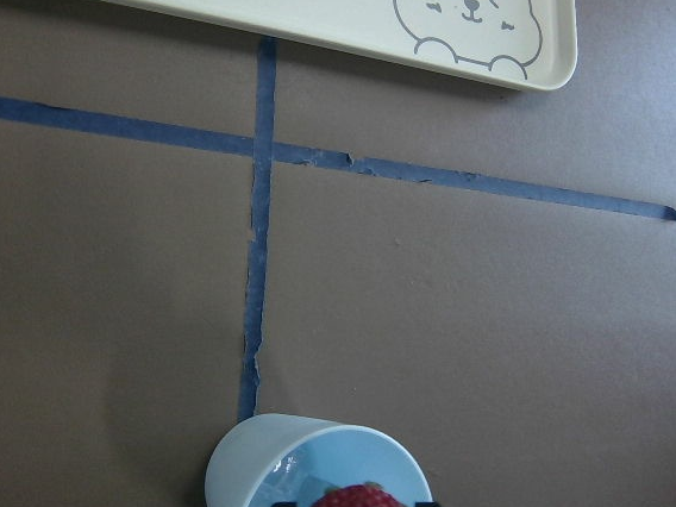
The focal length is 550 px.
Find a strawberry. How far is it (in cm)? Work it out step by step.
Pixel: (358, 501)
Edge pixels: (317, 501), (398, 501)
Apparent size = 398 − 317 = 81 px
Real size ≈ 2.4 cm
Distance from the camera = focal length × real size ÷ apparent size = 550 × 2.4 ÷ 81 = 16.3 cm
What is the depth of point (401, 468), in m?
0.208
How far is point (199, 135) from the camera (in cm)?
26.7
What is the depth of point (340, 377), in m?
0.282
